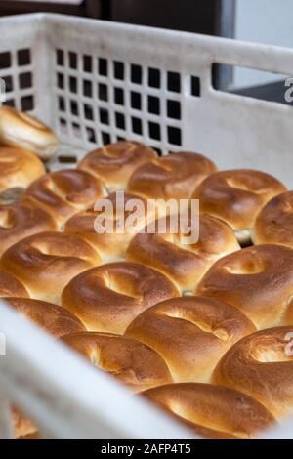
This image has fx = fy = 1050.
the depth at the bagel at (190, 334) in centimeters?
87.9 centimeters.
Distance of the golden brown bagel at (212, 410) from the lens in centimeters?
75.5 centimeters.
Using depth, how far is the bagel at (190, 334) from the golden brown bagel at (212, 410) in centimeters?
13.2 centimeters.
How far is the surface at (177, 240) from me, looking through this camera in centimeters?
106.3 centimeters.
distance the surface at (69, 281) and the surface at (35, 383)
[centimeters]
40.8 centimeters.
Please compute the straight-line distance between the surface at (205, 190) and the surface at (177, 240). [centimeters]
11.3 centimeters.
Guess how far the surface at (205, 190) is from the lens. [centimeters]
115.6 centimeters.
